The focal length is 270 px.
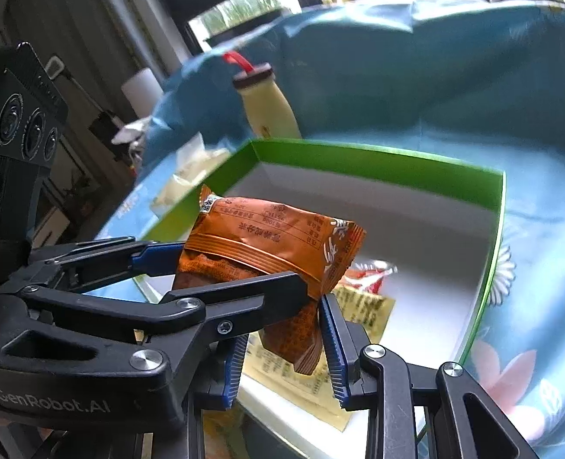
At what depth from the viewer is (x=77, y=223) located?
171.7cm

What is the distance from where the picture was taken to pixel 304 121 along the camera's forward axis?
42.0 centimetres

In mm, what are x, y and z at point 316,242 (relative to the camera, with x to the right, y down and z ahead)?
(14, 5, 107)

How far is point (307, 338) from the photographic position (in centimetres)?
10.3

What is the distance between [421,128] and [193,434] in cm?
36.9

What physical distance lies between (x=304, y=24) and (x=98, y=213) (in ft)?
6.745

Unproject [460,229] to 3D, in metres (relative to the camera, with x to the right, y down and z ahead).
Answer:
(0.149, 0.000, 0.187)

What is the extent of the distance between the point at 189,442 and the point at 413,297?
0.177 m

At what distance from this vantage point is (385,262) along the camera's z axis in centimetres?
20.5

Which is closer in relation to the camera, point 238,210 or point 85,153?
point 238,210

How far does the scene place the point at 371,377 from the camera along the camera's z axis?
65mm

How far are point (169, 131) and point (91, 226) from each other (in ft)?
5.086

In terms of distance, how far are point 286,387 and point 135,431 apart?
0.135 m

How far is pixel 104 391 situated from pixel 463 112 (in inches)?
15.94

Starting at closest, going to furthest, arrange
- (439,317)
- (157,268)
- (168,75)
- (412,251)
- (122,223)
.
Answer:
(157,268) < (439,317) < (412,251) < (122,223) < (168,75)

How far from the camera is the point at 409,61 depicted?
29.3 centimetres

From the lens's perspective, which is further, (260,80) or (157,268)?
(260,80)

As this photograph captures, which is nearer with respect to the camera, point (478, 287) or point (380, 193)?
point (478, 287)

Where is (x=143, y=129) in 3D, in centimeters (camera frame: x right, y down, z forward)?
(-42.2, -30.4, 69.1)

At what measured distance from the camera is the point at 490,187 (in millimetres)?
144

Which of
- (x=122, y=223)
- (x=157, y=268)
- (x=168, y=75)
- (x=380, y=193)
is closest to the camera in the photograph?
(x=157, y=268)

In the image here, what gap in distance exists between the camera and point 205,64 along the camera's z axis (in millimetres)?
507

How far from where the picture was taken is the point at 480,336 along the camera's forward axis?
0.432ft
